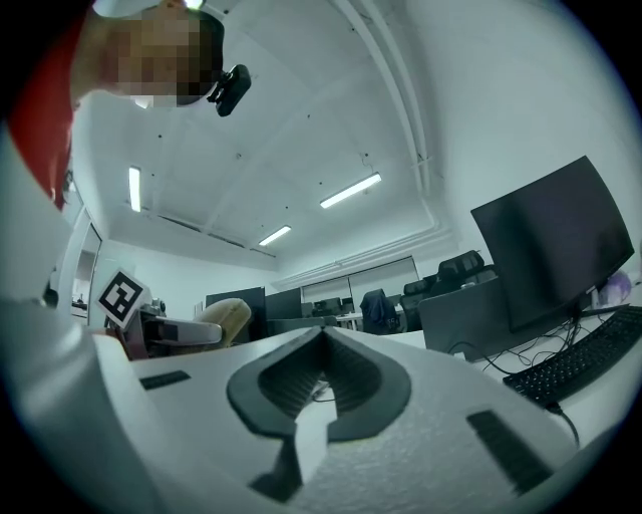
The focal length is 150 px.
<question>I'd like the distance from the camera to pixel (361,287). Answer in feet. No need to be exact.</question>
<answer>about 12 feet</answer>
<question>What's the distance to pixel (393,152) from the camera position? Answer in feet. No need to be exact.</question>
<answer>about 7 feet</answer>
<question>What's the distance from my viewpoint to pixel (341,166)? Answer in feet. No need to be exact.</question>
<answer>about 8 feet</answer>
